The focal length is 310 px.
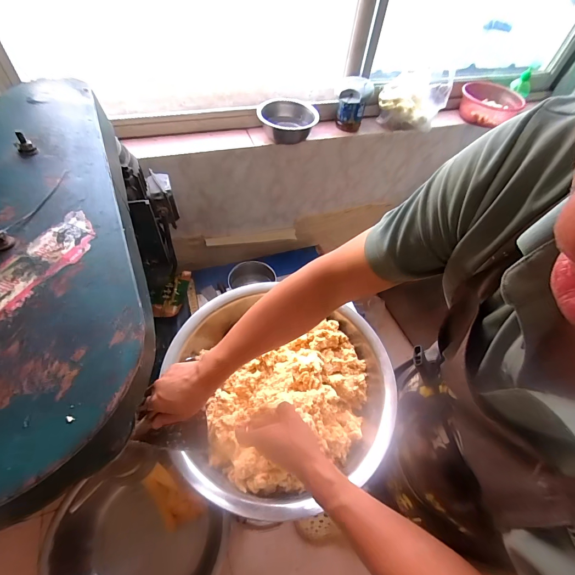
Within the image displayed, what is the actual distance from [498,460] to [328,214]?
3.264ft

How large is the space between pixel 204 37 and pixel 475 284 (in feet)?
2.723

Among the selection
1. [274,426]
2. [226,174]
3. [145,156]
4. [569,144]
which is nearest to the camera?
[569,144]

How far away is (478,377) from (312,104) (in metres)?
0.977

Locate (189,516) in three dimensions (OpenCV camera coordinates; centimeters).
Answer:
(-34.8, 80.8, 111.0)

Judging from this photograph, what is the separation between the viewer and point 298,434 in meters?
0.435

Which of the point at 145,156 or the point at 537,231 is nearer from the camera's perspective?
the point at 537,231

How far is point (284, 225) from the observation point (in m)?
1.165

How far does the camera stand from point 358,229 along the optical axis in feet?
4.019

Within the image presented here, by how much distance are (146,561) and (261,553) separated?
1.214ft

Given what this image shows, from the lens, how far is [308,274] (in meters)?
0.435

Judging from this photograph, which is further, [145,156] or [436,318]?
[436,318]

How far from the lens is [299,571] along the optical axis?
1.057 m

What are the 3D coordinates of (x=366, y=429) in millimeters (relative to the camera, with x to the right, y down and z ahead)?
(156, 279, 619)

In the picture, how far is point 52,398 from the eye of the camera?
27.7 centimetres

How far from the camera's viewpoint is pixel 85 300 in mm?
338

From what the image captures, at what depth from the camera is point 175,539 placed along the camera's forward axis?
1.091m

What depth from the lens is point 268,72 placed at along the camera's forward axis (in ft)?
3.315

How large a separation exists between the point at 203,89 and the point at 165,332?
2.484 feet

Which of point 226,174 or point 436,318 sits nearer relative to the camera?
point 226,174

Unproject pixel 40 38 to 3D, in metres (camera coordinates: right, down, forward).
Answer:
(-0.564, -0.568, 0.717)

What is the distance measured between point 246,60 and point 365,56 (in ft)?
1.195

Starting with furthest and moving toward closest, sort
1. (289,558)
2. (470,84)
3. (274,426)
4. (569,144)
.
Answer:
(470,84), (289,558), (274,426), (569,144)
